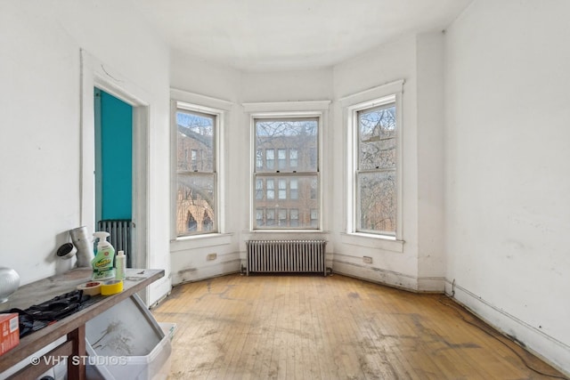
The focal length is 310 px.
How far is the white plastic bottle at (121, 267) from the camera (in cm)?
176.6
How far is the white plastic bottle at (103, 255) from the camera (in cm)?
178.2
